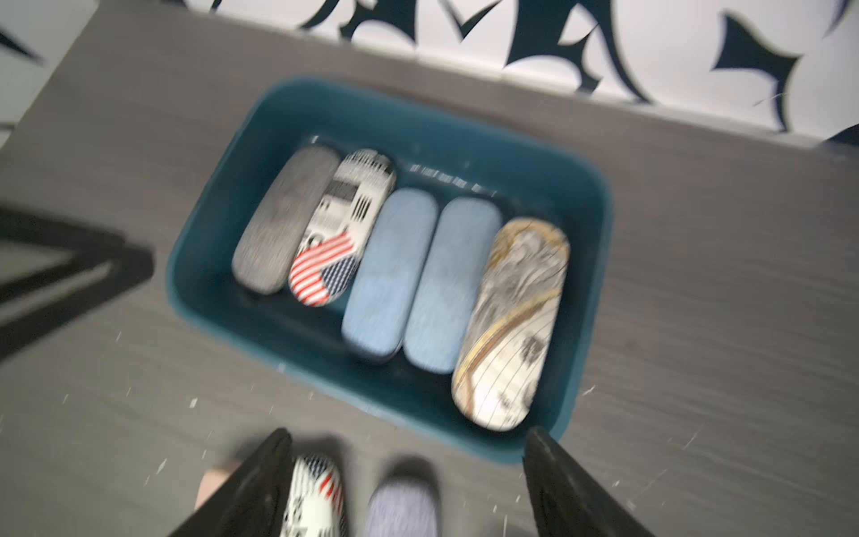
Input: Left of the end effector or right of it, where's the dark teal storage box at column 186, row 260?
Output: left
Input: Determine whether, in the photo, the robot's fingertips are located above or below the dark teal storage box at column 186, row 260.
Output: below
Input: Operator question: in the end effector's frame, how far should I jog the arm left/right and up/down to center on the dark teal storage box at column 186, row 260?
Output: 203 mm to the left and 23 mm down
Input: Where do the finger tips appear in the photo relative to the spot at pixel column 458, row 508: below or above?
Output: above
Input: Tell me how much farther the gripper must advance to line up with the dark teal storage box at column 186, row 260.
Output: 177 mm
